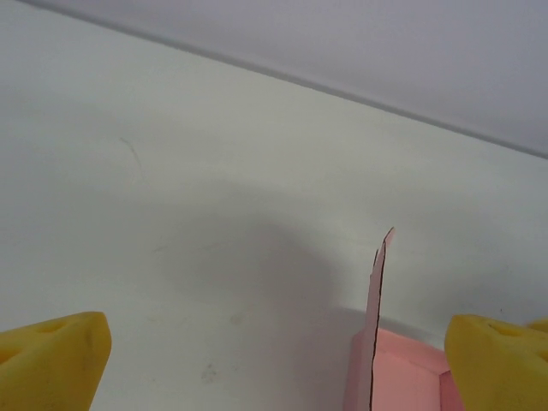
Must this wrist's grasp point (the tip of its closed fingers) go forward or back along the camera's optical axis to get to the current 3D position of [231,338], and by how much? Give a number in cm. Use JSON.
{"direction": "forward", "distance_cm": 21.3}

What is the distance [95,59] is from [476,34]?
554 millimetres

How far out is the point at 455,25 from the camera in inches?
19.57

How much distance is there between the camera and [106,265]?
1.010 ft

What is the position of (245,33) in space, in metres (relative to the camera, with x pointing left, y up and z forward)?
(0.041, 0.272, 0.530)

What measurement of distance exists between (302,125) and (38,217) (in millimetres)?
347

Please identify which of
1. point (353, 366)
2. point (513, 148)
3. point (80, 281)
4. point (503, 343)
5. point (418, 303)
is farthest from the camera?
point (513, 148)

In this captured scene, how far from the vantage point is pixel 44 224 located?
12.21 inches

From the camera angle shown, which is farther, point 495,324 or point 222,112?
point 222,112

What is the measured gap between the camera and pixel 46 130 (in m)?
0.363

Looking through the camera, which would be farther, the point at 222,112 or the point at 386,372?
the point at 222,112

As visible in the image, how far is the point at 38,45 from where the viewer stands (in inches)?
16.75

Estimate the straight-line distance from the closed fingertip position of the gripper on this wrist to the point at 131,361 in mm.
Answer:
234

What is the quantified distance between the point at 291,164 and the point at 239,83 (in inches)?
6.32

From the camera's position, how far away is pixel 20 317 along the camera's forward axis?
26.6cm

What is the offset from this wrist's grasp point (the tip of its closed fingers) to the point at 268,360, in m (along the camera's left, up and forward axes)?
(0.005, -0.106, 0.212)

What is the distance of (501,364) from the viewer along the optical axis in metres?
0.071

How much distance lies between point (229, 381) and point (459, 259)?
1.105 ft

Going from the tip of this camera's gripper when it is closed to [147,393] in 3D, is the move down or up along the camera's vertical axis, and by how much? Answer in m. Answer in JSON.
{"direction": "down", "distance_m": 0.115}

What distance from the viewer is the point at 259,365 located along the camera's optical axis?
0.987ft

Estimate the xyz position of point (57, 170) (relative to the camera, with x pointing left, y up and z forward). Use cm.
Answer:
(22.0, 3.6, 34.3)

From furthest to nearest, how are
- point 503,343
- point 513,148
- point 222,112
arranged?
1. point 513,148
2. point 222,112
3. point 503,343

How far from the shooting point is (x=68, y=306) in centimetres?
28.1

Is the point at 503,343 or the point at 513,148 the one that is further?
the point at 513,148

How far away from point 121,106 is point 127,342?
27.9cm

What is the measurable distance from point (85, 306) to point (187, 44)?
430mm

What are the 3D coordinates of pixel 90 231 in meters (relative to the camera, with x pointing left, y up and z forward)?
(0.173, -0.025, 0.319)
